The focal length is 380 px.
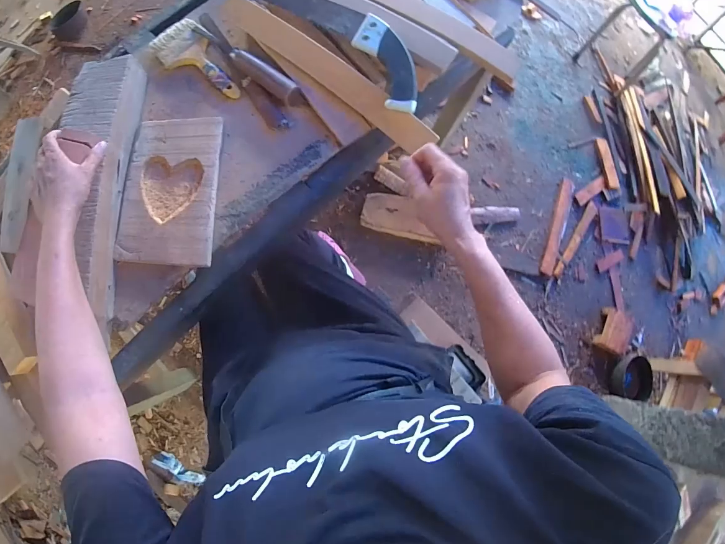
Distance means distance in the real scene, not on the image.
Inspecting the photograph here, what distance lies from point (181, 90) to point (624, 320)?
60.71 inches

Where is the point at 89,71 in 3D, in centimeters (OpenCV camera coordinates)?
(-42.4, -31.0, 42.5)

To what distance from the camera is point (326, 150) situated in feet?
1.72

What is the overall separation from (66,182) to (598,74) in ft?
6.58

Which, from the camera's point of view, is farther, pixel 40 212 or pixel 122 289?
pixel 122 289

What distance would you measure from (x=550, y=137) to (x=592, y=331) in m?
0.74

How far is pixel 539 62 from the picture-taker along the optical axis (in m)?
1.39

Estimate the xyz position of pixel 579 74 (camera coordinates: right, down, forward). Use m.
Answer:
(1.034, -0.861, 1.384)

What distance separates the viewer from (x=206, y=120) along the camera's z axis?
0.50 metres

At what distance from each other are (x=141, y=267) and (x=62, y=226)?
16.9cm

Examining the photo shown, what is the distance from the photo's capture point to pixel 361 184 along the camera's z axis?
122.6 centimetres

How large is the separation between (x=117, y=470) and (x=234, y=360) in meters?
0.29

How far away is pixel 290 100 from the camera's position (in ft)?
1.73

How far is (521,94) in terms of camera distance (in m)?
1.34

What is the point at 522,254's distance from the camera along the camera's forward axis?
1244mm

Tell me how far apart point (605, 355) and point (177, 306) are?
1.44 meters

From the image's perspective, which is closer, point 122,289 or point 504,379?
point 504,379

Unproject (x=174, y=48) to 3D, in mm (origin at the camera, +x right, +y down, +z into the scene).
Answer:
(-308, -373, 504)

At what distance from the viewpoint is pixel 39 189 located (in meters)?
0.32

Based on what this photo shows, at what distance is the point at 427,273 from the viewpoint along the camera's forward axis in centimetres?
120.3
